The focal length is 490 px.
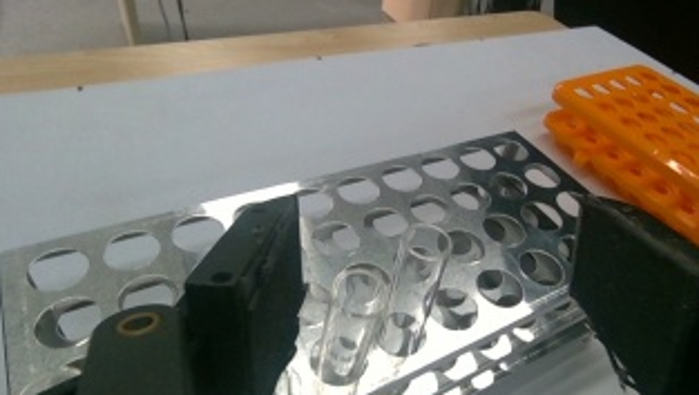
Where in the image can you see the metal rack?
(137, 262)

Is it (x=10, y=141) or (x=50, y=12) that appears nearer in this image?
(x=10, y=141)

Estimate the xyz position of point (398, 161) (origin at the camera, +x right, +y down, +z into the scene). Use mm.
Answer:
(24, -17, 234)

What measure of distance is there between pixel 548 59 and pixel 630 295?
19.66 inches

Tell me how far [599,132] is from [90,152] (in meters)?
0.354

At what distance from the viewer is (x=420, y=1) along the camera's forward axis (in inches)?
74.22

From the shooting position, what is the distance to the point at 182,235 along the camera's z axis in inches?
8.02

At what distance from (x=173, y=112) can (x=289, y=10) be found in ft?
6.259

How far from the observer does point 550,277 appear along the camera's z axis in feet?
0.611

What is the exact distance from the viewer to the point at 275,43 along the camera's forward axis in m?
0.512

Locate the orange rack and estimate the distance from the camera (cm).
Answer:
(675, 121), 34.6 cm

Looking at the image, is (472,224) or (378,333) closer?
(378,333)

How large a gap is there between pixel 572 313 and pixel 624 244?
5.49 inches

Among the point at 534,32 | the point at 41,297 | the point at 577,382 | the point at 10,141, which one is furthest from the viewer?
the point at 534,32

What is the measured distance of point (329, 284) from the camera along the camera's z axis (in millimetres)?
172

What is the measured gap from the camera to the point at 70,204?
29.1cm

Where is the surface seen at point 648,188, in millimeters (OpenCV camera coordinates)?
(212, -7, 327)

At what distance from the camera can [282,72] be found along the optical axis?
0.433 m

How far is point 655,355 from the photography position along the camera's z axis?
7.6 centimetres
